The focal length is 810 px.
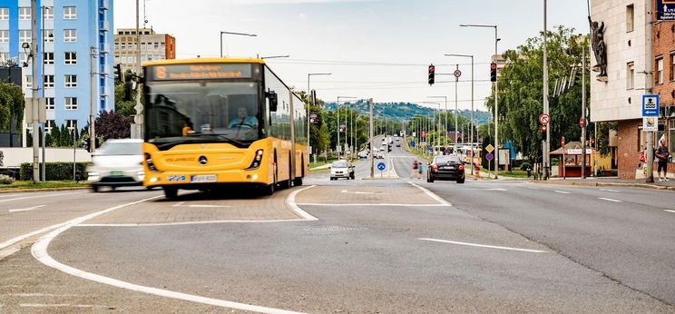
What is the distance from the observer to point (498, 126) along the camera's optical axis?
3002 inches

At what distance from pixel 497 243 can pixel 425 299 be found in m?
4.03

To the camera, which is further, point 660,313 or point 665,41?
point 665,41

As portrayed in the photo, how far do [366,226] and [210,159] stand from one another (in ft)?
22.6

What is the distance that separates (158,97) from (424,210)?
6831mm

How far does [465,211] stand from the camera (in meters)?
15.5

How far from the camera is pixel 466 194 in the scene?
21.2 m

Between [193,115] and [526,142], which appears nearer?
[193,115]

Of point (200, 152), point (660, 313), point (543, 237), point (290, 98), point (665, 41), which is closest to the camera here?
point (660, 313)

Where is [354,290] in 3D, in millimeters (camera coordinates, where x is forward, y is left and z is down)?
(6875, -142, 1132)

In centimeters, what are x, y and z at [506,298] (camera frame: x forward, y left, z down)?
(655, -136, 114)

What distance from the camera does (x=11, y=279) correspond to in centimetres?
743

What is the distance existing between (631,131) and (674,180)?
46.9 ft

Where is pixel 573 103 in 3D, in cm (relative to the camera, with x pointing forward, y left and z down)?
(7062, -2053, -461)

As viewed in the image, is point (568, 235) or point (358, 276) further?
point (568, 235)

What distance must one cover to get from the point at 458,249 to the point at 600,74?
4411cm

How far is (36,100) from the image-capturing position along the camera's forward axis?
33656mm

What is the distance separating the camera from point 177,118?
18328 millimetres

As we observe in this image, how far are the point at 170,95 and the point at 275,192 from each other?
4.72m

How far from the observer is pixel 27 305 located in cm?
625

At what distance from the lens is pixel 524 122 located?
7219cm

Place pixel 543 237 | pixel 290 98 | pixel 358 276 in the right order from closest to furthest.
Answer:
1. pixel 358 276
2. pixel 543 237
3. pixel 290 98

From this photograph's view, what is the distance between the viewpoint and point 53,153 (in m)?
61.6
